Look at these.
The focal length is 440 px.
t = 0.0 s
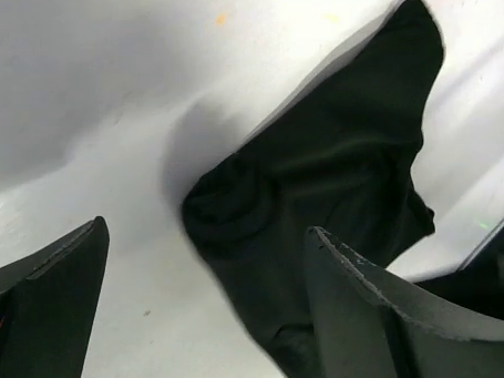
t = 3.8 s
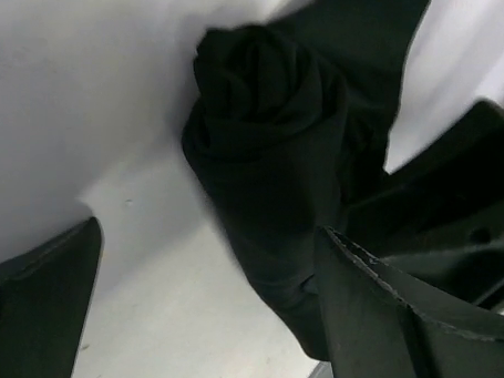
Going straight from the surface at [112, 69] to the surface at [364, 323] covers 98 mm.
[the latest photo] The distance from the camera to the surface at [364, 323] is 99 mm.
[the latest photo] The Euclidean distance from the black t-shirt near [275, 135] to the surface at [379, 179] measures 104 mm.
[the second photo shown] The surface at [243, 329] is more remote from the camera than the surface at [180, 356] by 41 mm.
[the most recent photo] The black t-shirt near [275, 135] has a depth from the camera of 150 mm.
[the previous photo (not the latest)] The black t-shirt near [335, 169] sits 267 mm from the camera.
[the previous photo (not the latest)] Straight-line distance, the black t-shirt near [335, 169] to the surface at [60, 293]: 194 mm.
